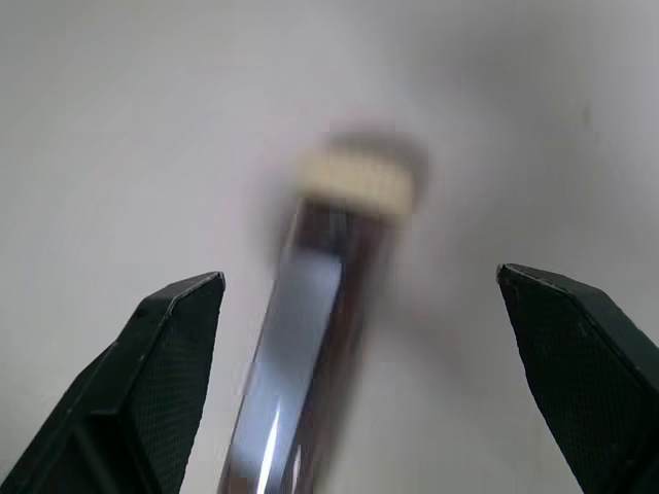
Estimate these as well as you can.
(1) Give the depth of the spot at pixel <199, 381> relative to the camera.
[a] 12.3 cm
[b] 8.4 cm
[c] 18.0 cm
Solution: b
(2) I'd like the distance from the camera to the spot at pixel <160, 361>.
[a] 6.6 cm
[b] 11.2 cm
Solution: a
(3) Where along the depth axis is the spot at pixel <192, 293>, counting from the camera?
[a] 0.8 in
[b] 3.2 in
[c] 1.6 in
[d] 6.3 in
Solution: b
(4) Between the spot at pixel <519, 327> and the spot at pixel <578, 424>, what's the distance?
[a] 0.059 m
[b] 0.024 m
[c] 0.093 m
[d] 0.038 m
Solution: b
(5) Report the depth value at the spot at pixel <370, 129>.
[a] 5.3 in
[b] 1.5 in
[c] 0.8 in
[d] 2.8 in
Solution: a
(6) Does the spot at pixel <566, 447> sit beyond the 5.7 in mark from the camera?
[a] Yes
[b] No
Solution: b
